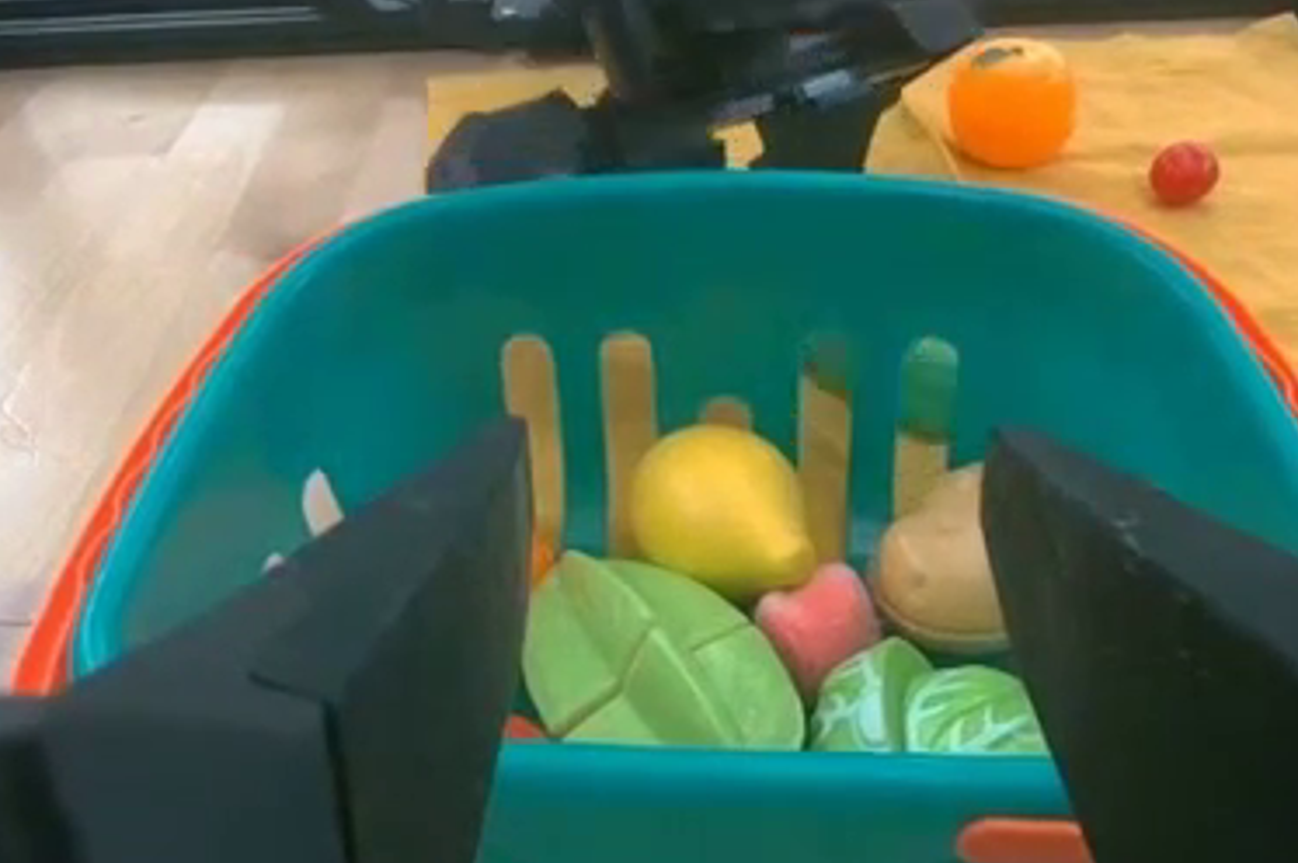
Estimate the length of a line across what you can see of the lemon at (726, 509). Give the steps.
Actual span ≈ 4.2 cm
Endpoints: (634, 528), (802, 495)
Span in pixels = √((802 - 634)² + (528 - 495)²) = 171 px
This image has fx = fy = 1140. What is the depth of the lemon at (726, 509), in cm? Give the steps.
Distance = focal length × actual span / span in pixels = 1140 × 4.2 / 171 = 28.0 cm
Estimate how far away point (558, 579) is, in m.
0.27
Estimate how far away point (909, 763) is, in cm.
14.6
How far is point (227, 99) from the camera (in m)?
0.55
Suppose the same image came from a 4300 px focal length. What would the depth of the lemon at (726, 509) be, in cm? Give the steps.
Distance = focal length × actual span / span in pixels = 4300 × 4.2 / 171 = 105.6 cm
